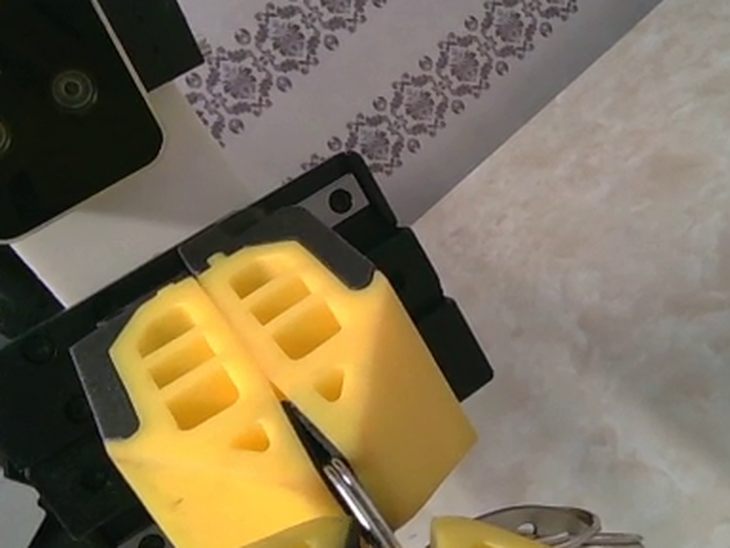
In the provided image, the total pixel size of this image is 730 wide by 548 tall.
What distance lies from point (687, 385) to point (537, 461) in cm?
9.3

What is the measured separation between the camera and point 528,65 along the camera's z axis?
0.759 m

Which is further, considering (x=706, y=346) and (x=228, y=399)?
(x=706, y=346)

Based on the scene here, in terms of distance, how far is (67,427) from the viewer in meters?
0.157

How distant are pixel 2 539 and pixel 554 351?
33.8 centimetres

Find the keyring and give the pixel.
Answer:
[374, 520]

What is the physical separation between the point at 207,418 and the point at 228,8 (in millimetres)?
619

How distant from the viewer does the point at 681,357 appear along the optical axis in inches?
15.93

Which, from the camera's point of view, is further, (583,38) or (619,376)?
(583,38)

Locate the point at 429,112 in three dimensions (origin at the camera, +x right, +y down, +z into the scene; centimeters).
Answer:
(6.5, -16.2, 75.0)

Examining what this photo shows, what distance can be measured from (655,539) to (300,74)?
1.698ft

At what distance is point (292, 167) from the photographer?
73.4 cm

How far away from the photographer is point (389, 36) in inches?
28.12

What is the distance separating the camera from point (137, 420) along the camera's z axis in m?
0.114

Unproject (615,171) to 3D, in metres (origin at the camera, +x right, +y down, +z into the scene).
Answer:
(0.193, -0.079, 0.568)

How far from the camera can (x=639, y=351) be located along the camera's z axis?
0.427 meters

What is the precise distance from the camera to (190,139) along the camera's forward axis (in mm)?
166

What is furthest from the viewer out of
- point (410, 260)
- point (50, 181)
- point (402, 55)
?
point (402, 55)
